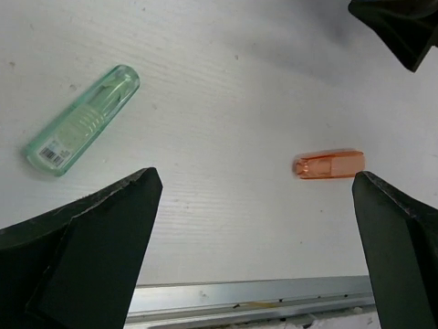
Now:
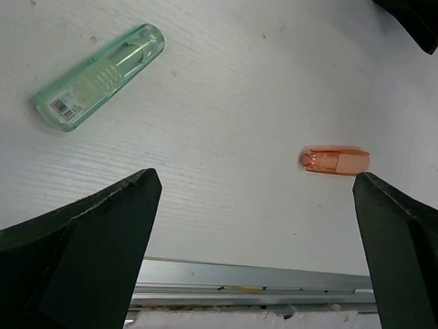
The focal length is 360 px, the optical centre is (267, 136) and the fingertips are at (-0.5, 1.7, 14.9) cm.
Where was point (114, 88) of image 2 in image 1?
[97, 129]
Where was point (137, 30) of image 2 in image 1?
[111, 72]
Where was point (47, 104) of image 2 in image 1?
[37, 154]
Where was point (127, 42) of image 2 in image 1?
[103, 85]
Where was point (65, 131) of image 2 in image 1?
[56, 176]
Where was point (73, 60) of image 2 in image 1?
[56, 110]
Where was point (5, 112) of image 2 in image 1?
[0, 167]
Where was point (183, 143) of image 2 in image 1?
[174, 170]
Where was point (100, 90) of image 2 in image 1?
[84, 133]
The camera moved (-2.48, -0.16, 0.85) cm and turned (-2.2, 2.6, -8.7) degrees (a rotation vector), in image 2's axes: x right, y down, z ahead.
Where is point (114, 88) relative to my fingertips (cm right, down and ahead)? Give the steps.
In image 1: (97, 129)
Lens distortion: small
With the camera's turn undone = (97, 129) rotated by (2.2, -2.6, 8.7) degrees = (80, 87)
Shift in x = 80 - 114 = -34 px
Pixels from centre = 80 - 267 = -187 px
Depth = (focal length · move right - pixels from centre · move ahead) / shift = (360 · (-2.48) - (-187) · 0.85) / (-34) = (-892.8 - (-158.95)) / (-34) = -733.85 / (-34) = 21.6 cm
Right of the camera = (x - centre x) · depth / focal length = (114 - 267) · 21.6 / 360 = -9.2 cm
Down from the camera = (y - centre y) · depth / focal length = (88 - 136) · 21.6 / 360 = -2.9 cm
Offset = (right, down, depth) - fingertips = (-9.2, -2.9, 21.6) - (-0.5, 1.7, 14.9) = (-8.7, -4.6, 6.7) cm
If I closed now, would that point be between the fingertips? no
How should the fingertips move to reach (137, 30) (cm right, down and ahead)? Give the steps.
In image 1: (111, 72)
Lens distortion: small
With the camera's turn undone = (111, 72) rotated by (2.2, -2.6, 8.7) degrees = (103, 31)
Shift in x = 103 - 137 = -34 px
Pixels from centre = 103 - 267 = -164 px
Depth = (focal length · move right - pixels from centre · move ahead) / shift = (360 · (-2.48) - (-164) · 0.85) / (-34) = (-892.8 - (-139.4)) / (-34) = -753.4 / (-34) = 22.2 cm
Right of the camera = (x - centre x) · depth / focal length = (137 - 267) · 22.2 / 360 = -8.0 cm
Down from the camera = (y - centre y) · depth / focal length = (30 - 136) · 22.2 / 360 = -6.5 cm
Offset = (right, down, depth) - fingertips = (-8.0, -6.5, 22.2) - (-0.5, 1.7, 14.9) = (-7.5, -8.2, 7.3) cm
If I closed now, would that point be between the fingertips? no
